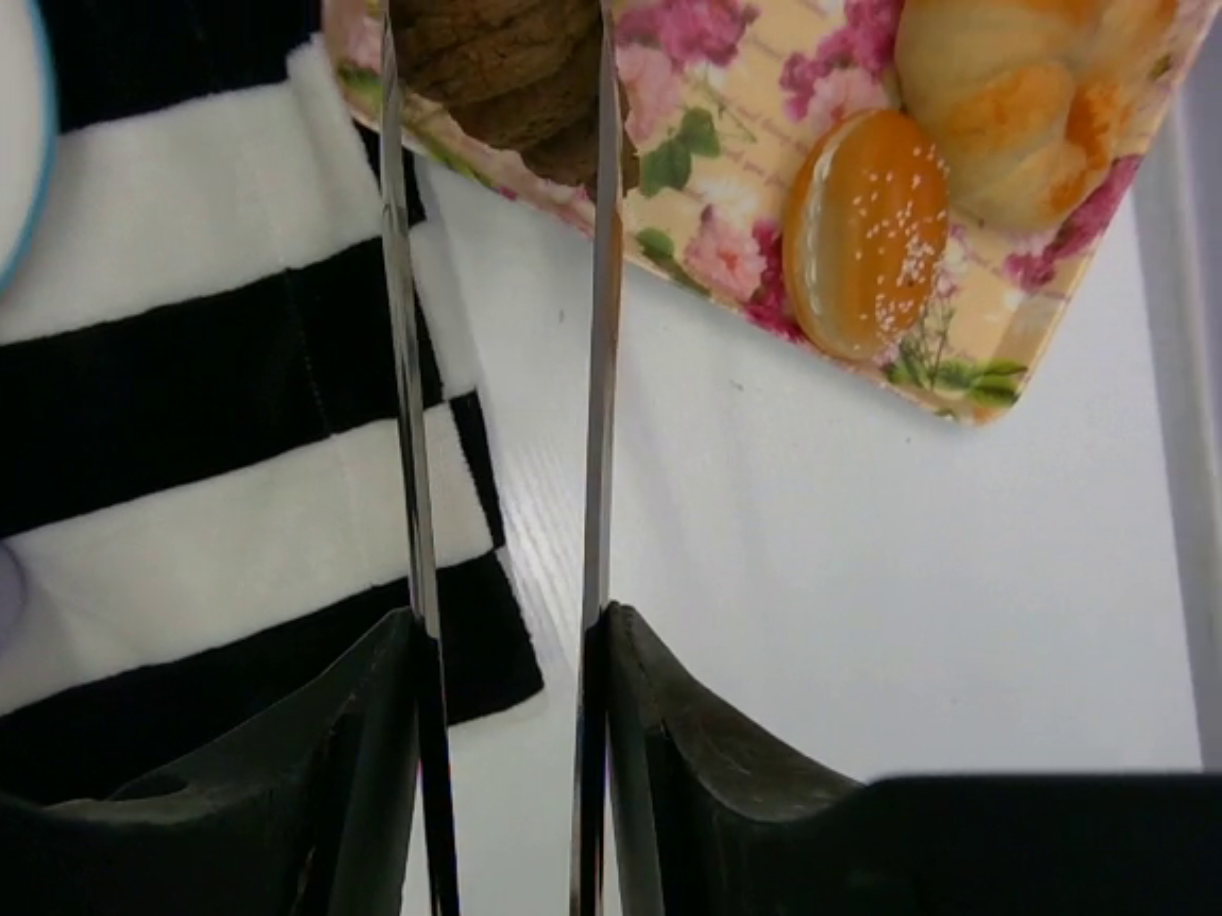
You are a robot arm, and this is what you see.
Question: Can you estimate how far the bread @ x=1025, y=86 is from the pale round bun @ x=866, y=217 (m)? Leave out the unit.
Answer: 0.065

Question: What gripper opening do I need for the pale round bun @ x=866, y=217 (m)? Leave out the unit.
Answer: 0.053

Question: Actual length of the pale round bun @ x=866, y=217, please. In m, please. Leave out the unit.
Answer: 0.082

Question: Find the depth of the pale round bun @ x=866, y=217. In m, please. Leave out the unit.
Answer: 0.277

